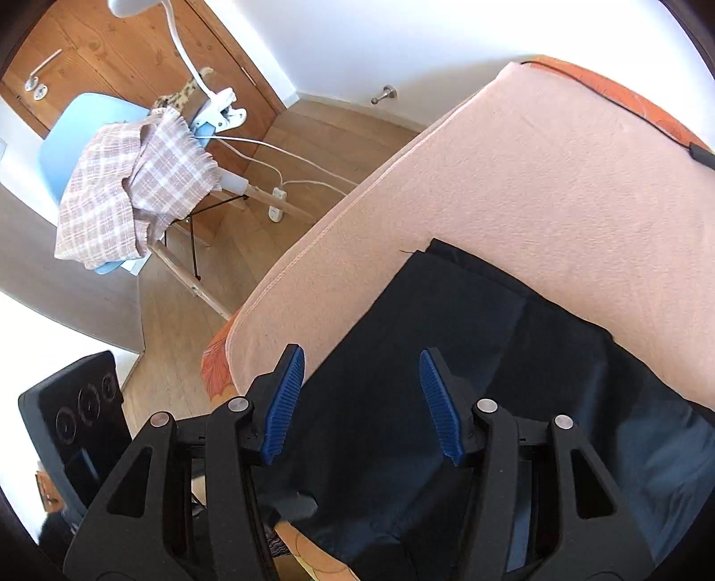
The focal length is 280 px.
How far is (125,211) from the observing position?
11.94 inches

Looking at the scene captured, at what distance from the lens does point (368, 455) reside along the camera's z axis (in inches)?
5.39

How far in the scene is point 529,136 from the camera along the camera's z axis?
199mm

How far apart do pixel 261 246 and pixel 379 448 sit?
812mm

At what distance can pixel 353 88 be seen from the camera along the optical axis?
820 mm

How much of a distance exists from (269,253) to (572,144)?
80.4 centimetres

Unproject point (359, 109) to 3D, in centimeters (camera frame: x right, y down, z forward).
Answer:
(0.6, -66.7, 91.2)

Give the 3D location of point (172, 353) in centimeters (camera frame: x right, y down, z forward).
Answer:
(-71.9, 27.3, 86.6)

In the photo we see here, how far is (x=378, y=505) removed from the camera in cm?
12.0

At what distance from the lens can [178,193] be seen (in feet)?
1.178

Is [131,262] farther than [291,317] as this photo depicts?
Yes

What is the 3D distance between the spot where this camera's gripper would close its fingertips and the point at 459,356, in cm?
5.7

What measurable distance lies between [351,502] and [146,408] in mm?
1218

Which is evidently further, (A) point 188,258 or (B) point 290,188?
(A) point 188,258

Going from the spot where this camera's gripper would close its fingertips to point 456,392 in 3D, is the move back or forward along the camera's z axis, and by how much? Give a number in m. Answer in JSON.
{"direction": "back", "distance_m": 0.047}

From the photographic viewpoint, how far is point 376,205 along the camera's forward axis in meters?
0.233

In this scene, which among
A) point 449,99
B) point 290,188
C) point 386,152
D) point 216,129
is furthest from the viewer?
point 290,188

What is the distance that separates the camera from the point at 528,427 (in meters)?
0.066

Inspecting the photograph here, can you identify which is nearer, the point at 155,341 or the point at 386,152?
the point at 386,152

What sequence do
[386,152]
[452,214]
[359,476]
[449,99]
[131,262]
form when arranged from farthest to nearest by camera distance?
[131,262]
[386,152]
[449,99]
[452,214]
[359,476]

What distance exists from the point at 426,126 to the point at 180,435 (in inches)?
33.71

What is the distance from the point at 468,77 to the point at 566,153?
409 mm

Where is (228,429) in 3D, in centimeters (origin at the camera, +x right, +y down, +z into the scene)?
(-3.6, 4.1, 6.3)

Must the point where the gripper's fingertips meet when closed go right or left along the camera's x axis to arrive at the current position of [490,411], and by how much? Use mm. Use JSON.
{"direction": "right", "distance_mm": 39}

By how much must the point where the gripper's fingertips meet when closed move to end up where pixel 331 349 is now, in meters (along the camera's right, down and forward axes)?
(-0.020, 0.012, 0.068)

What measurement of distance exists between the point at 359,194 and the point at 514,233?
0.466 ft

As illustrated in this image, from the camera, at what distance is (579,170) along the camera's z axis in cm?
16.5
